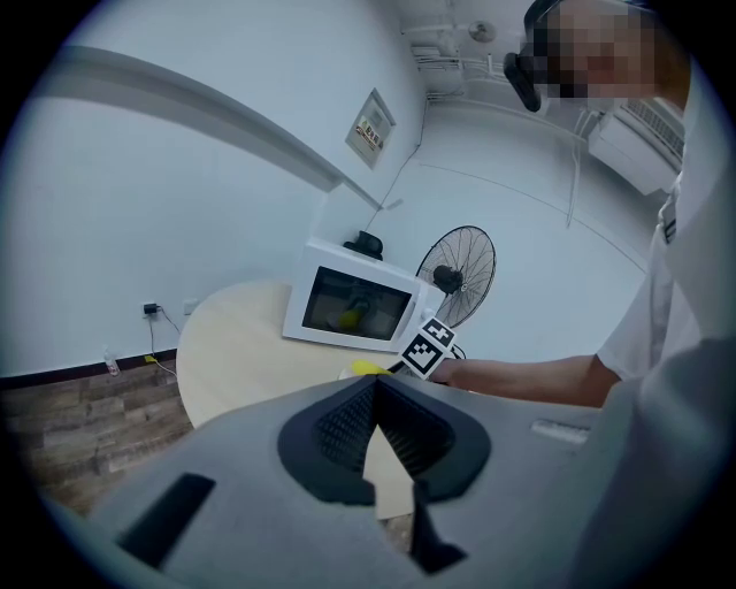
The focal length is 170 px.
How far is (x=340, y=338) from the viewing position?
47.5 cm

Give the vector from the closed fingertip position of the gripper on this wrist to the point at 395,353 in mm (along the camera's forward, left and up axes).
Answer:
(463, -72, -158)

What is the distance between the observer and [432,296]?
0.517m

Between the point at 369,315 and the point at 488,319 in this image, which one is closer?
the point at 369,315

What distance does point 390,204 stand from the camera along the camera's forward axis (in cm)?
179.7

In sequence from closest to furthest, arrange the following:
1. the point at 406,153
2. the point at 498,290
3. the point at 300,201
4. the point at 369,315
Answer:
the point at 369,315, the point at 300,201, the point at 498,290, the point at 406,153

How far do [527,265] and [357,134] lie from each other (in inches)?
71.40

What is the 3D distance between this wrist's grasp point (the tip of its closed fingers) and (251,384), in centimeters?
30.3

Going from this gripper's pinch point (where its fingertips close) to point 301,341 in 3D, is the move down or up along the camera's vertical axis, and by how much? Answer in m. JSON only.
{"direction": "down", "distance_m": 0.081}

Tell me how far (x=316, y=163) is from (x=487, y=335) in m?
2.036

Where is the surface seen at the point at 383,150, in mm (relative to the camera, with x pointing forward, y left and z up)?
(1345, -109, 1317)

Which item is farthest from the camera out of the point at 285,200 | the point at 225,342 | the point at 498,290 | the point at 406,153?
the point at 406,153

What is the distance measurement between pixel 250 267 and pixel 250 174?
1.937 ft

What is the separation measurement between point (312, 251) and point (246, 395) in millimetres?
313

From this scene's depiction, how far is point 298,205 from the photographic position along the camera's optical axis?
3.703ft

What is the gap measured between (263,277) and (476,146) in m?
2.408

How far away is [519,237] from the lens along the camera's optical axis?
1.283 m

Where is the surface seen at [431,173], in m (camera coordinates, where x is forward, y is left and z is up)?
(1.598, -0.644, 1.278)

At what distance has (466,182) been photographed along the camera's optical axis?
1.458 m

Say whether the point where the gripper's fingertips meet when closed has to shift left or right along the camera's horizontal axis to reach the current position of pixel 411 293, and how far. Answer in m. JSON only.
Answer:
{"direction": "right", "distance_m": 0.105}

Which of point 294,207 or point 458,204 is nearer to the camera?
point 294,207

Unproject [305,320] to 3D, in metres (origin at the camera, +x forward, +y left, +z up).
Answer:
(0.423, 0.169, -0.072)

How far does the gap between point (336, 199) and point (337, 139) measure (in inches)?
18.37

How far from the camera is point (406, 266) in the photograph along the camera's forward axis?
175.8 cm

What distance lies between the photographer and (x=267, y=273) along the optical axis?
1169 mm

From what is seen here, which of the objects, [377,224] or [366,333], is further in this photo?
[377,224]

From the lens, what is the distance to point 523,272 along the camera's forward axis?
128.4 cm
